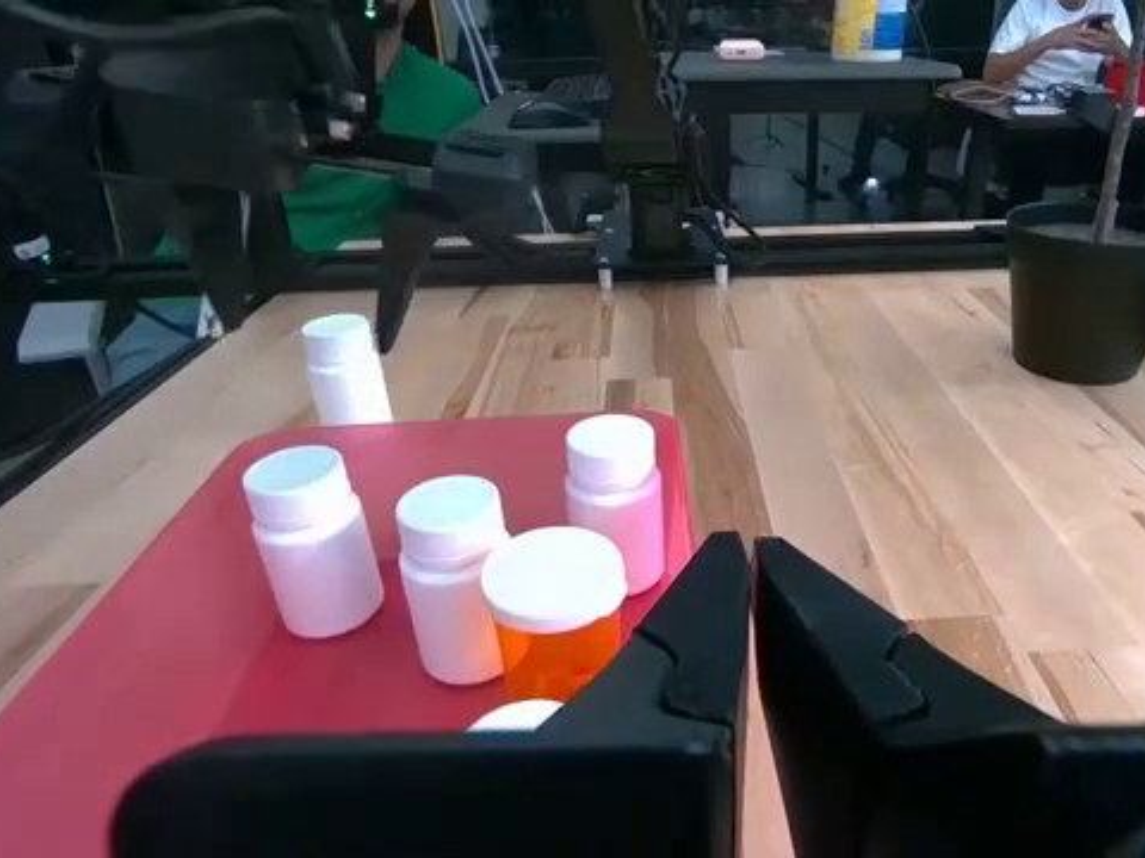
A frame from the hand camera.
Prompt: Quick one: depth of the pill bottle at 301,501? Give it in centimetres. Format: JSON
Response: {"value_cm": 28.8}

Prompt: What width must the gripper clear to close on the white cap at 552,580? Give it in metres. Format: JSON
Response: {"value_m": 0.044}

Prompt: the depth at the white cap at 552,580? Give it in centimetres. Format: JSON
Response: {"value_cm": 24.2}

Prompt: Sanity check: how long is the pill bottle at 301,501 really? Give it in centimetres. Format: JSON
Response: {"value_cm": 7.8}

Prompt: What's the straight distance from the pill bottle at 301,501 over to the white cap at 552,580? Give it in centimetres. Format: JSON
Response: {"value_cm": 11.3}

